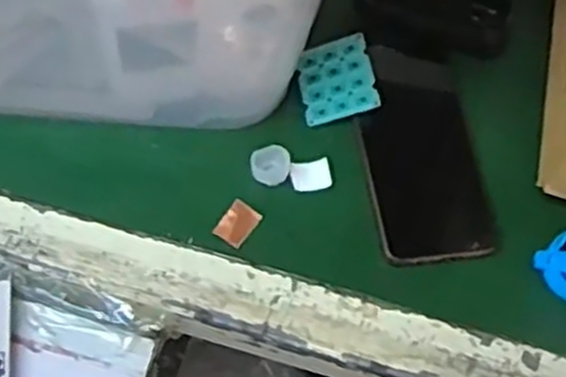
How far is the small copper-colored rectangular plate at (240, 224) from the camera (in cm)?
52.9
